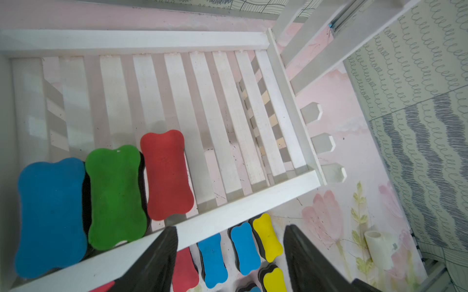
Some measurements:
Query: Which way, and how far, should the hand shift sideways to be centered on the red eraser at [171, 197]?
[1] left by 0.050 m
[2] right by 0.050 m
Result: 1
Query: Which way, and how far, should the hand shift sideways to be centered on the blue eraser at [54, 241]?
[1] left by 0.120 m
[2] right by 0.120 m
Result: 1
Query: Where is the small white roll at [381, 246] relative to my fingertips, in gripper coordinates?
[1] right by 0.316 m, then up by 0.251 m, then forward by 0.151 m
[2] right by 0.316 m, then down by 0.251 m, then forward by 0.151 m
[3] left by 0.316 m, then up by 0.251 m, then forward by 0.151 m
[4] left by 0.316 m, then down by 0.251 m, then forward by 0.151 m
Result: 2
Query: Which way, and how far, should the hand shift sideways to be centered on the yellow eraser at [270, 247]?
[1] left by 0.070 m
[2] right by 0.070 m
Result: 2
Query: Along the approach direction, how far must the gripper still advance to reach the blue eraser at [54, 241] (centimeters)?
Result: 0.8 cm
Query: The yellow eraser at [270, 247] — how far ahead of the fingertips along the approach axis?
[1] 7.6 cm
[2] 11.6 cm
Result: 2
